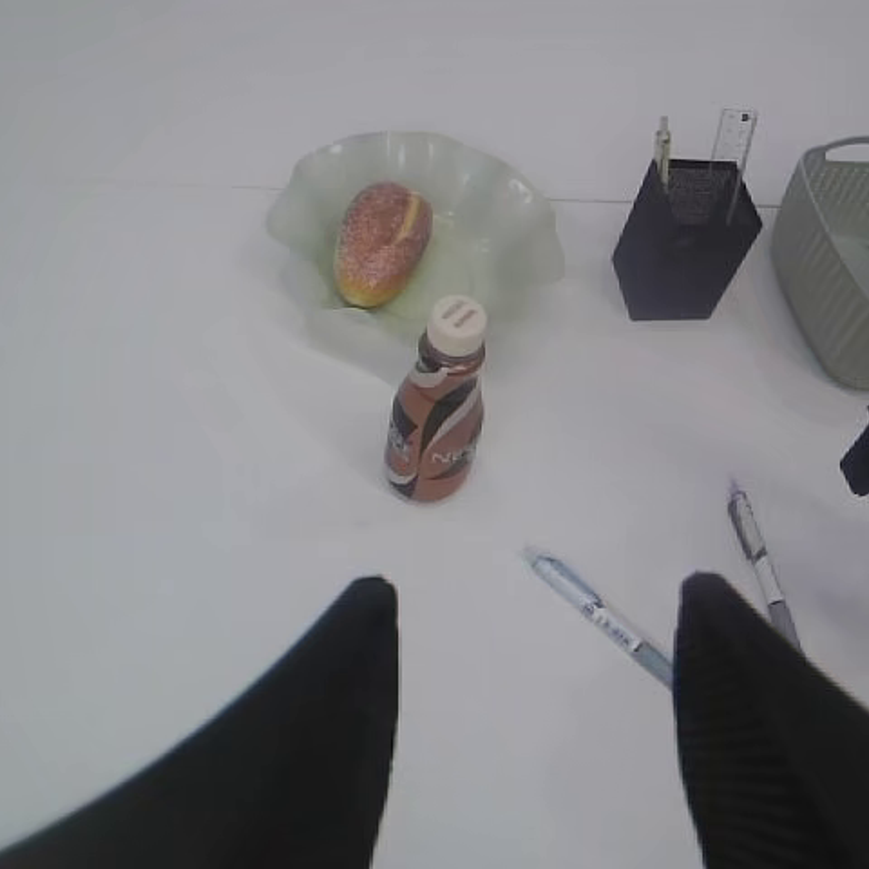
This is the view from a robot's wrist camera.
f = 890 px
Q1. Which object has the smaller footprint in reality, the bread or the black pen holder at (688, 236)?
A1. bread

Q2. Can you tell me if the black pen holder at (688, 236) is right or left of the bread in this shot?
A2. right

